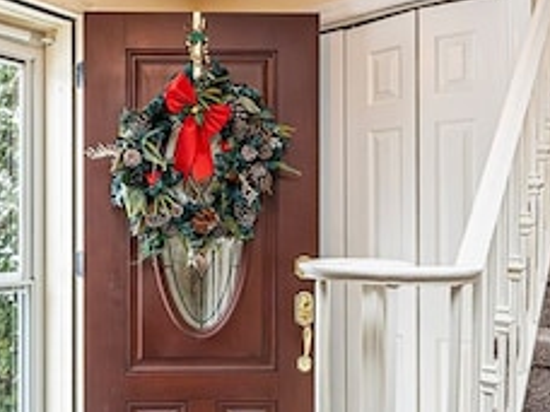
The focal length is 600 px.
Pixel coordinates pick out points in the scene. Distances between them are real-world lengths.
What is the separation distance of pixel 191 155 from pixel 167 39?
1.69 ft

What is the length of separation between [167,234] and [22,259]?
26.4 inches

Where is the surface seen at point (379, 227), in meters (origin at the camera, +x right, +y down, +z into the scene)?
(0.39, 0.09, 2.48)

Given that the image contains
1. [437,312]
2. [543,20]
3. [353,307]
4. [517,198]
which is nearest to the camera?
[353,307]

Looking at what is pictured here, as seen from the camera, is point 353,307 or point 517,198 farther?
point 517,198

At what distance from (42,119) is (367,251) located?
147 centimetres

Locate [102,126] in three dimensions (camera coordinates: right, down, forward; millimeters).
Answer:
(-702, -314, 2294)

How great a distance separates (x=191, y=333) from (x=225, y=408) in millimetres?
327

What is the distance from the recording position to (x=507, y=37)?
88.5 inches

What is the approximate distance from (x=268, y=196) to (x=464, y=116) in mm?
766

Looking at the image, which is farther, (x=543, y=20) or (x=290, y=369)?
(x=290, y=369)

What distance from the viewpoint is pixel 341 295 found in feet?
8.38

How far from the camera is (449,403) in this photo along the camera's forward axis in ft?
3.44

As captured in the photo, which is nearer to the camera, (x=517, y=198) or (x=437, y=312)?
(x=517, y=198)

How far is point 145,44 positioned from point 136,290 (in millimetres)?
983

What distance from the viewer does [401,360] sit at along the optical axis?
241 cm

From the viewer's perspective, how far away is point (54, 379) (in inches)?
94.4

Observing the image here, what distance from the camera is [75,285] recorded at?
234 cm

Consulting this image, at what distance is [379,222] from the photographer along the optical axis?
8.14 feet

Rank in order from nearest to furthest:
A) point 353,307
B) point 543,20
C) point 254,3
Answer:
1. point 353,307
2. point 543,20
3. point 254,3

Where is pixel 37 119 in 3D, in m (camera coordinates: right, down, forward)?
(-1.04, -0.37, 2.44)

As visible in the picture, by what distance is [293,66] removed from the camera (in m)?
2.45

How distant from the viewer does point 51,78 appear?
7.98ft
